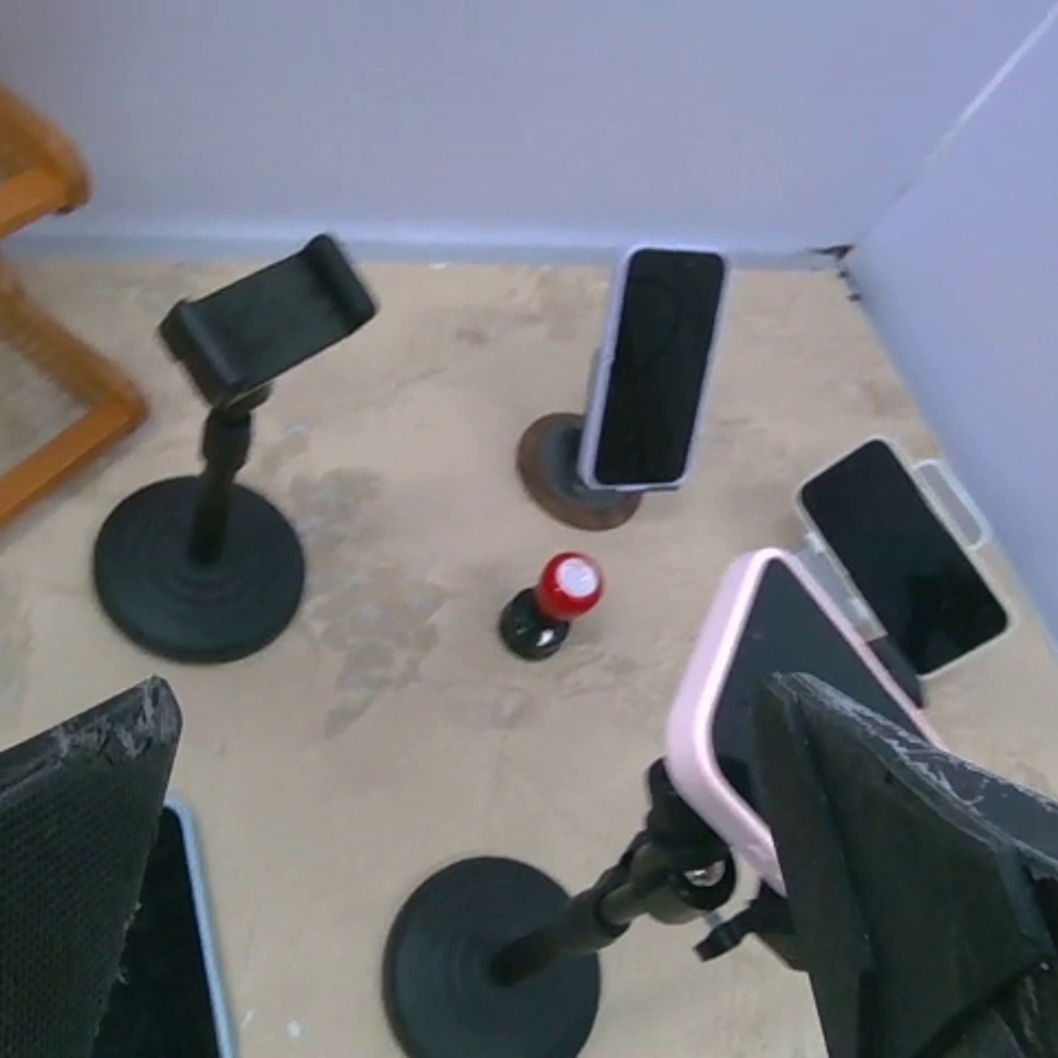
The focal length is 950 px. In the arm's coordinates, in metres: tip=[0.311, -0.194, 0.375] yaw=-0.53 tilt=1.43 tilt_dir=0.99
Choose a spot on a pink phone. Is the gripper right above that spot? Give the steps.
Pink phone: pixel (774, 629)
Going straight down, the gripper lands at: (237, 1007)
Error right in the image ≈ 0.091 m
Error up in the image ≈ 0.052 m
Image right, in the arm's axes = (cos(yaw), sin(yaw)) = (cos(-0.53), sin(-0.53)) = (0.863, -0.506)
Image up, in the arm's axes = (-sin(yaw), cos(yaw)) = (0.506, 0.863)
Move = error right × image right + error up × image up = 0.091 × (0.863, -0.506) + 0.052 × (0.506, 0.863) = (0.105, -0.001) m
Target = tip + move = (0.311, -0.194) + (0.105, -0.001) = (0.416, -0.195) m
Length of the move = √(0.105² + (-0.001)²) = 0.105 m
Lined up (within 0.02 m)? 0.105 ≥ 0.02, so no
